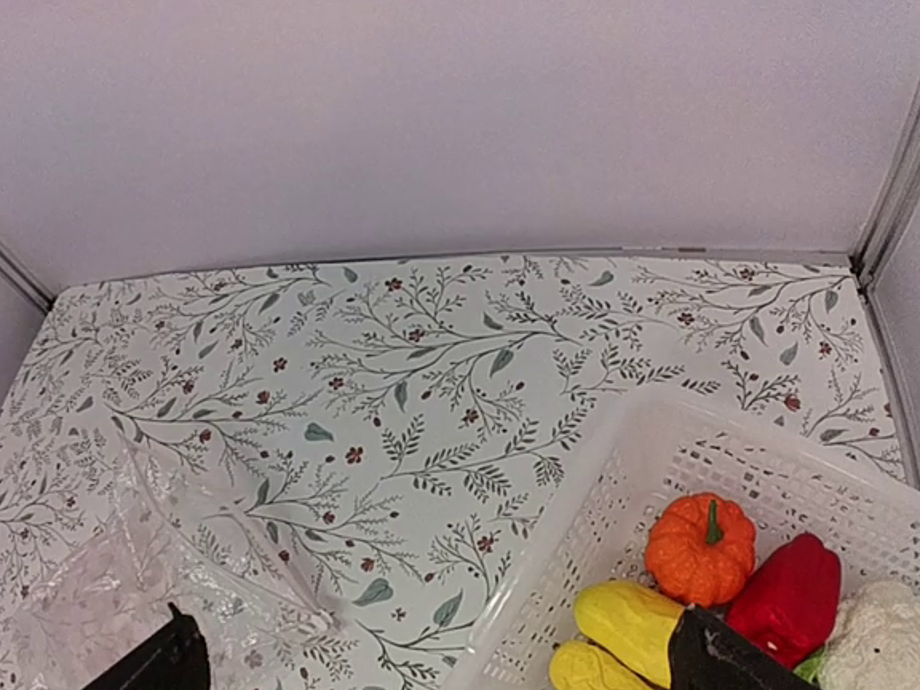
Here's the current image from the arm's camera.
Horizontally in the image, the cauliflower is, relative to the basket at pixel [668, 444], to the right.
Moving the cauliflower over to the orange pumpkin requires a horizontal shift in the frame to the left.
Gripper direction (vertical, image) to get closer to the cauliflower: down.
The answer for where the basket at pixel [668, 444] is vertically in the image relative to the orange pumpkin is up.
